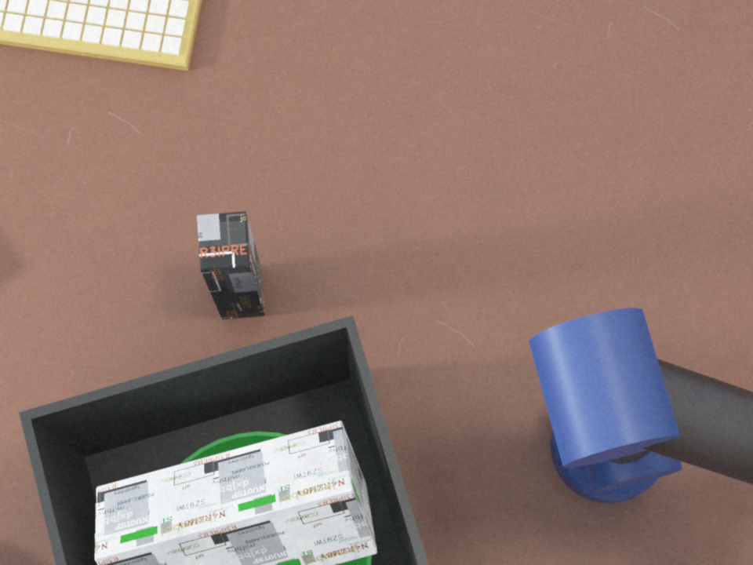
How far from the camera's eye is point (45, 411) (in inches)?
43.58

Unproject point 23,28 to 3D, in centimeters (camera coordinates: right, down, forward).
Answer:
(-33.4, -24.0, 140.4)

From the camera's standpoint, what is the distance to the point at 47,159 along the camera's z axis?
138.7 centimetres

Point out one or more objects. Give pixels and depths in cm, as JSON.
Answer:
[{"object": "box", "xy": [230, 264], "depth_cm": 117.7}]

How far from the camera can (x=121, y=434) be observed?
1.266 meters

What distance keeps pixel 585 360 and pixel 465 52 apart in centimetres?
56.7

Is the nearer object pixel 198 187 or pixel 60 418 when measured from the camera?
pixel 60 418

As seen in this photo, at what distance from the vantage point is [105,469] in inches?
51.70

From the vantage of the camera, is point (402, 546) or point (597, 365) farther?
point (402, 546)

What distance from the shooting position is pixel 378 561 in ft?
4.248

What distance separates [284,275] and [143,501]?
0.336 meters

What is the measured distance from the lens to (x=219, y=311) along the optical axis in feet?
4.318

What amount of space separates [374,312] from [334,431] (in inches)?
11.00

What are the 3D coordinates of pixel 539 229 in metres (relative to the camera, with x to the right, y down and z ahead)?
(0.151, -0.049, 1.373)

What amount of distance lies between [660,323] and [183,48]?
1.684 ft

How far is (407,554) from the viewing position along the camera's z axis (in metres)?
1.200

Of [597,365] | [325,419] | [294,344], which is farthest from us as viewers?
[325,419]

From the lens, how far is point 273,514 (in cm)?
104.6
